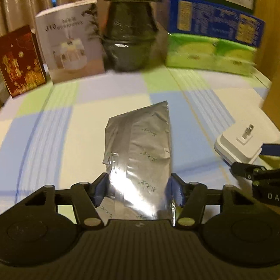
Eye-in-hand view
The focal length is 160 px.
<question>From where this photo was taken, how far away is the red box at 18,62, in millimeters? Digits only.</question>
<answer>251</answer>
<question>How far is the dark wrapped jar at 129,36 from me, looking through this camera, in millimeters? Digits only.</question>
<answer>277</answer>
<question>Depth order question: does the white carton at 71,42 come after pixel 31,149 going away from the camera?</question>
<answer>Yes</answer>
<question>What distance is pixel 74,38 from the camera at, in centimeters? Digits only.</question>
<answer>26.3</answer>
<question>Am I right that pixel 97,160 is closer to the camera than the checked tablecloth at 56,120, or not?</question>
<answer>Yes</answer>
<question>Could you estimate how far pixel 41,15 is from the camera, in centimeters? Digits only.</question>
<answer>20.0</answer>
